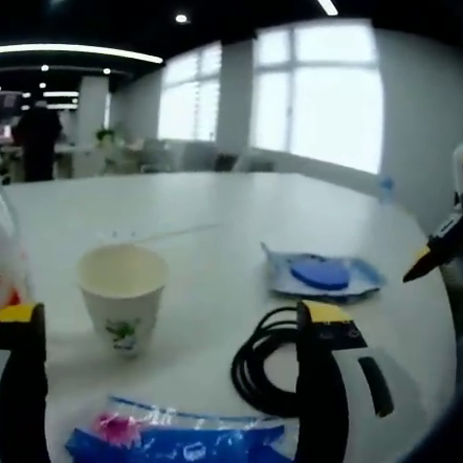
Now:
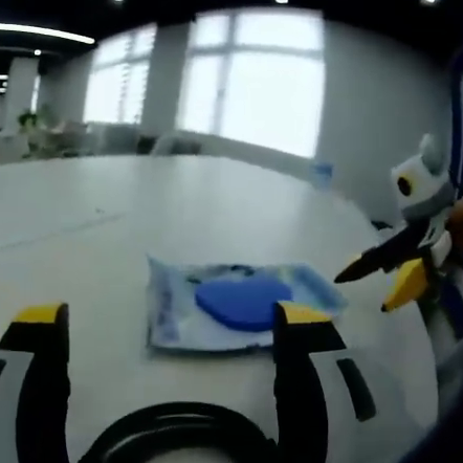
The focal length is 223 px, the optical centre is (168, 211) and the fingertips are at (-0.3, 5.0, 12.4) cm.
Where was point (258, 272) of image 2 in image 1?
[328, 260]
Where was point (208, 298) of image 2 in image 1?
[299, 270]
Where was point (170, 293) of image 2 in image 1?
[278, 266]
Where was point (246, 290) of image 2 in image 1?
[322, 268]
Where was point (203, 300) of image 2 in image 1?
[296, 271]
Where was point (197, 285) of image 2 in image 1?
[291, 263]
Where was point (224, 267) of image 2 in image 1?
[307, 255]
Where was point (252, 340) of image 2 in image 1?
[328, 293]
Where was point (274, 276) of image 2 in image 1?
[339, 262]
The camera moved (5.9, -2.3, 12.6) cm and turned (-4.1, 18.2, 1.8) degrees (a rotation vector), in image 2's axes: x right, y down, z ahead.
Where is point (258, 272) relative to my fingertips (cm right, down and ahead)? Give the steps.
In image 1: (328, 260)
Lens distortion: too large to triangulate
Depth by eye ≈ 25.3 cm
Right of the camera ≈ 11.1 cm
Down from the camera ≈ 7.7 cm
From the fingertips = (right, down, depth) - fingertips = (11.1, 7.7, 25.3) - (-0.3, 5.0, 12.4) = (11.4, 2.7, 12.9) cm
Between the fingers? no
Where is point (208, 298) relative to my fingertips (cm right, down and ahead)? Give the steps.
In image 1: (299, 270)
Lens distortion: too large to triangulate
Depth by eye ≈ 19.6 cm
Right of the camera ≈ 3.8 cm
Down from the camera ≈ 8.2 cm
From the fingertips = (right, down, depth) - fingertips = (3.8, 8.2, 19.6) - (-0.3, 5.0, 12.4) = (4.1, 3.2, 7.2) cm
Between the fingers? no
